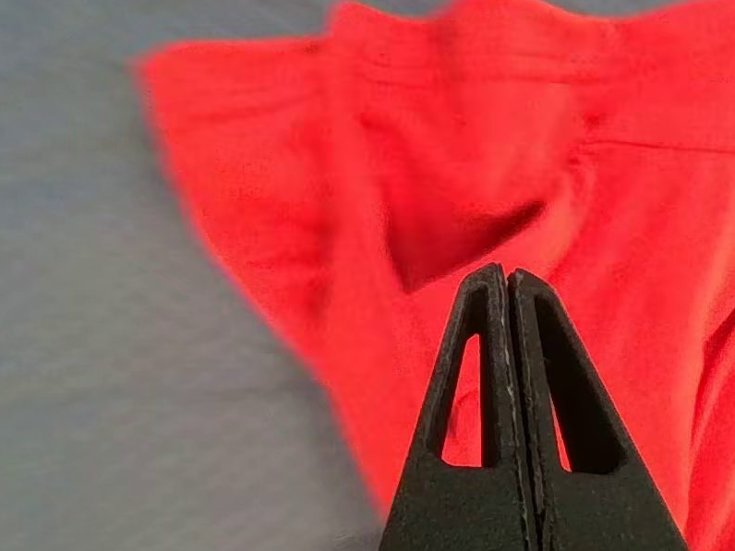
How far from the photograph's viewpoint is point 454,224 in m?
0.204

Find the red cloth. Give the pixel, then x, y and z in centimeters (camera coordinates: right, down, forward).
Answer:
(619, 196), at (9.2, -2.9, 21.2)

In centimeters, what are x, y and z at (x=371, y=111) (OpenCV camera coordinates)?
(0.2, -5.5, 20.7)

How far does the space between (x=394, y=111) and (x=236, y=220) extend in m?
0.064

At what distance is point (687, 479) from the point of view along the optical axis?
0.201 m

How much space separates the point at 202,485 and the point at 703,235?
0.635ft

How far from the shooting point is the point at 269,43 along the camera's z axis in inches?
8.21

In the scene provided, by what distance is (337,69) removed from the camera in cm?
20.6

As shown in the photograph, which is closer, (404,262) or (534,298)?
(534,298)

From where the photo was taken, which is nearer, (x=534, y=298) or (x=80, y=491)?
(x=534, y=298)

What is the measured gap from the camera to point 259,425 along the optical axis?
0.206 meters

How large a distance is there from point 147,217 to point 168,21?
6.5cm

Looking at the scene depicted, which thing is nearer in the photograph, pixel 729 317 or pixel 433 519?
pixel 433 519

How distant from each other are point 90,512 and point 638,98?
232 millimetres

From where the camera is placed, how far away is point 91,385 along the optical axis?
19.6 cm

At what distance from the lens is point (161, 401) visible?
0.200 metres

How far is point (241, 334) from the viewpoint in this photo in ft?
0.677

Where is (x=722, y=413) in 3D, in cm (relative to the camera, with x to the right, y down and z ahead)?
(13.3, 5.1, 20.7)
